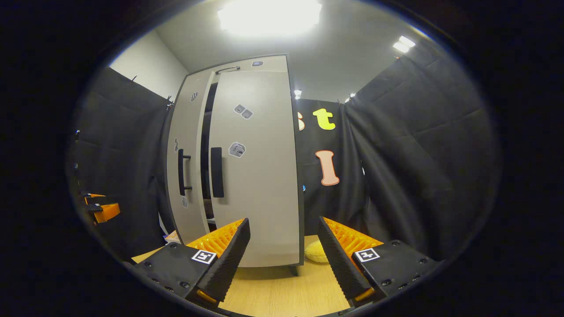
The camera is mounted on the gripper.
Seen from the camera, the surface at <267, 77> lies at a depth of 428 millimeters.
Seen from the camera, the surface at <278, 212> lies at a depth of 388 millimeters.
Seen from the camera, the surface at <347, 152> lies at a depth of 1166 millimeters.
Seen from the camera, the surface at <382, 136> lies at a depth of 816 millimeters.
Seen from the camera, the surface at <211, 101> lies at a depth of 425 millimeters.
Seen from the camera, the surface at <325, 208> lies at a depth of 1055 millimeters.
